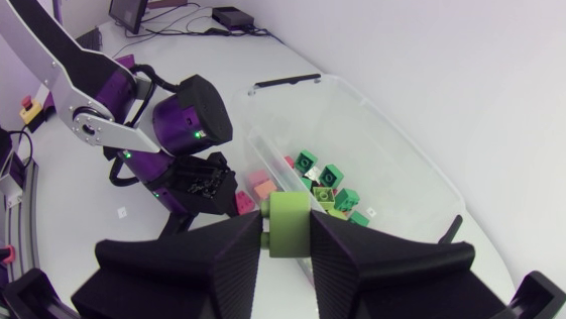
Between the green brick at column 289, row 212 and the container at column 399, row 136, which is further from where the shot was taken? the container
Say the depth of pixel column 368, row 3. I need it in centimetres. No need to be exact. roughly 50 cm
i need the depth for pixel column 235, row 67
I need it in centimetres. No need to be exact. roughly 65 cm
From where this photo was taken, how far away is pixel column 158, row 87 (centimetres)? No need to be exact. roughly 19 cm
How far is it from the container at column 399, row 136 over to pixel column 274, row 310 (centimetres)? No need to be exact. roughly 29 cm
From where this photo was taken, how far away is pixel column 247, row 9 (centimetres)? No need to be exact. roughly 96 cm
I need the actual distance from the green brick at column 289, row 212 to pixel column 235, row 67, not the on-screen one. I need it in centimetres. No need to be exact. roughly 64 cm
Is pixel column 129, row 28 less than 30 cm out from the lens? no
